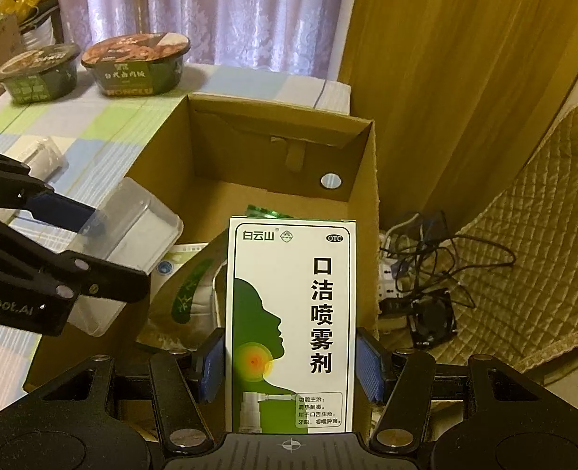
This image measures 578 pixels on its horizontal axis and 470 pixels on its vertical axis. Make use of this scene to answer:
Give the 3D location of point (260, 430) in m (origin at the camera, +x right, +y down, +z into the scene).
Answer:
(-0.011, 0.075, 0.121)

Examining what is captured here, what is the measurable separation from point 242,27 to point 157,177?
1354 millimetres

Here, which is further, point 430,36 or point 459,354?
point 459,354

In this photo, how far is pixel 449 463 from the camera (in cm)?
4.4

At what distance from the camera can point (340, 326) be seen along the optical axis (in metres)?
0.13

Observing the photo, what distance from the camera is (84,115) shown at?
21.34 inches

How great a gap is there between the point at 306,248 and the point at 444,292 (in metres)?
0.70

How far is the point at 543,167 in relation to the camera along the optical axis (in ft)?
1.83

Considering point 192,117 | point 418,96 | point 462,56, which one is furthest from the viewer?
point 418,96

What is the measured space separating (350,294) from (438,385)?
0.06 metres

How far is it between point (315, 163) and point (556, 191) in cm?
48.3

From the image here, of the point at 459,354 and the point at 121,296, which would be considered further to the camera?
the point at 459,354

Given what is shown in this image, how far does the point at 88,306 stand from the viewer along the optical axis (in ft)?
0.54

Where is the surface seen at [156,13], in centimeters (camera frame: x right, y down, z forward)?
(-59.4, -100.7, 129.1)

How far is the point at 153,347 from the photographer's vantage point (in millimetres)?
252

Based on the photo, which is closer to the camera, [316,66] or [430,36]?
[430,36]

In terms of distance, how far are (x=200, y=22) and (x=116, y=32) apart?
1.334 ft

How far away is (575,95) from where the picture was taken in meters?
0.53

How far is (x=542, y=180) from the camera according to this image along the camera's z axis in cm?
56.1

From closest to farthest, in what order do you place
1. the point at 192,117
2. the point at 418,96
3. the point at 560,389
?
the point at 192,117
the point at 560,389
the point at 418,96

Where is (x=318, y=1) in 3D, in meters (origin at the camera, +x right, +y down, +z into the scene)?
(0.120, -0.957, 1.219)

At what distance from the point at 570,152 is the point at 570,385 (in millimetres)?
427

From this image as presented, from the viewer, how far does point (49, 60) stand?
20.20 inches
